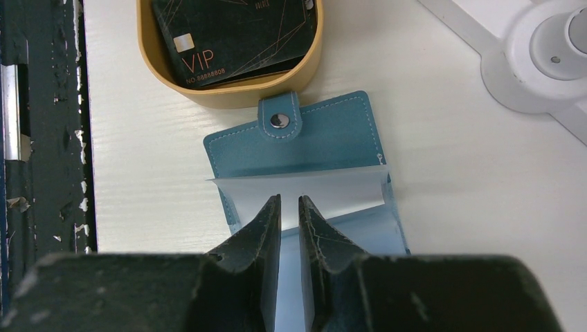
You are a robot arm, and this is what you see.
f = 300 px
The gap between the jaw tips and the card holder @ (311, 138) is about 0.05 metres.
